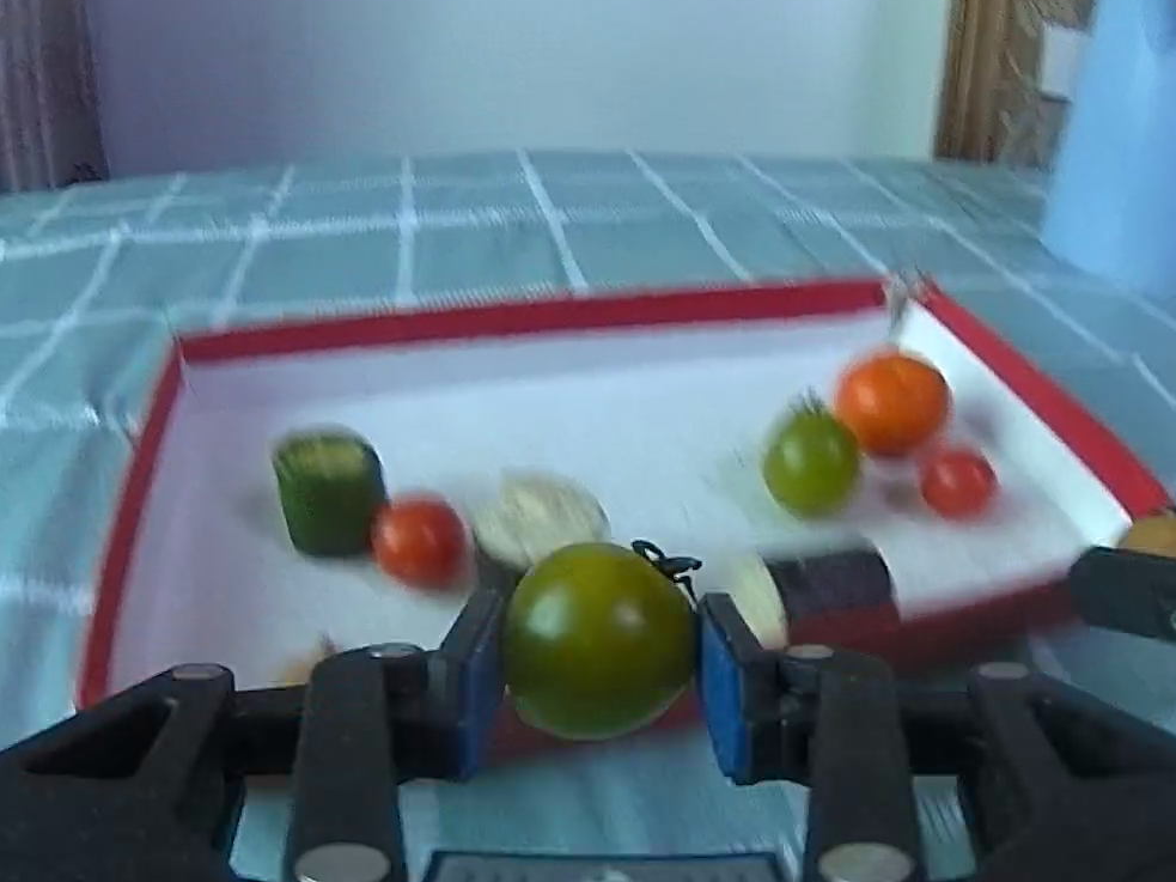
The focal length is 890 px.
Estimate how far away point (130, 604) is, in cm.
21.2
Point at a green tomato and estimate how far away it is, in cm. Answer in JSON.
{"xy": [598, 640], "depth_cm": 13.5}
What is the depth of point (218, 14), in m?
1.106
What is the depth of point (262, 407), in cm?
32.7
